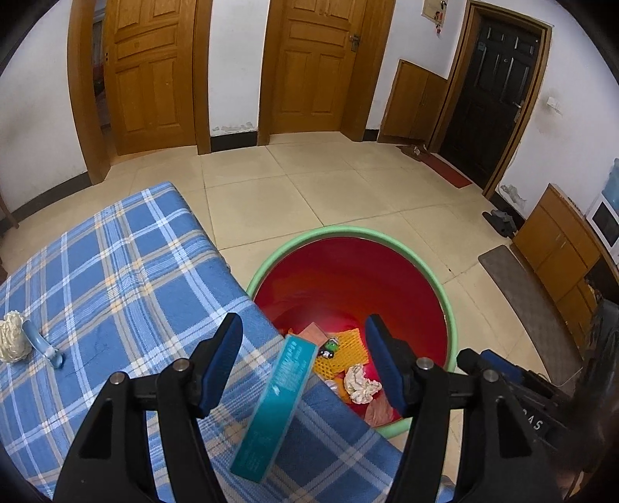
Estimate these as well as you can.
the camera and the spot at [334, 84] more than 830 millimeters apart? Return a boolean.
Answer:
true
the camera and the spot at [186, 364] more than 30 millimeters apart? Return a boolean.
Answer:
true
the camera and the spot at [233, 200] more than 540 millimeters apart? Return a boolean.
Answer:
true
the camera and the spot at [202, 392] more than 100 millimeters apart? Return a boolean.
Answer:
false
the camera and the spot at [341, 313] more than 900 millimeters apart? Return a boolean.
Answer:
false
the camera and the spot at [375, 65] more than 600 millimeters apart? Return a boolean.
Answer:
true
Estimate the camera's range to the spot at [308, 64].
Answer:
1432 millimeters
